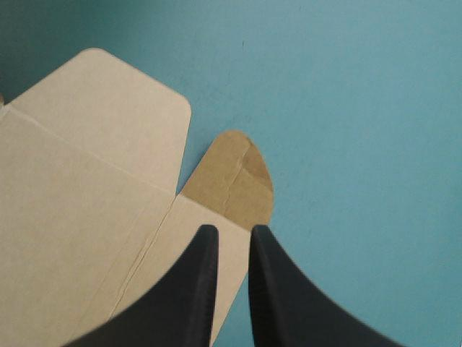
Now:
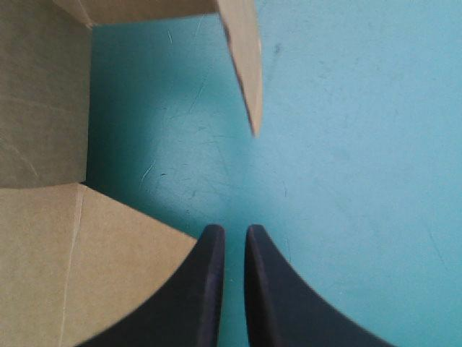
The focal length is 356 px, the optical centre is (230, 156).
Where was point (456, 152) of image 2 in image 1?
[344, 271]
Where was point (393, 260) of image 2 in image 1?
out of view
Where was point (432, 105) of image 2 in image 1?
[333, 232]
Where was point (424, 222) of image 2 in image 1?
hidden
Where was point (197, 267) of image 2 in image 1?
on the gripper
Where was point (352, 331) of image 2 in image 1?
on the gripper
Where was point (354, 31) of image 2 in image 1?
[288, 164]
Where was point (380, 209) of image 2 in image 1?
hidden
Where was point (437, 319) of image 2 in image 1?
out of view
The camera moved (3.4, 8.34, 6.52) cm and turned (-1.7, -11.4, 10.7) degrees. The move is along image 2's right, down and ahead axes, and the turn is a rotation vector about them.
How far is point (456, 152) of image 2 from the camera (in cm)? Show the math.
Match in image 1: (344, 271)
Lens distortion: small
Without the rotation = (344, 271) rotated by (1.7, 11.4, -10.7) degrees = (448, 238)
Disparity in y = 238 - 152 = 86 px
Pixels from centre = 238 - 156 = 82 px
Depth = (focal length * move down - pixels from centre * move ahead) / disparity = (356 * 8.34 - 82 * 6.52) / 86 = (2969.04 - 534.64) / 86 = 2434.4 / 86 = 28.3 cm
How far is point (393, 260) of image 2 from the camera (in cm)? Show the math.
Match in image 1: out of view, so can't triangulate
Depth by eye ≈ 28.0 cm
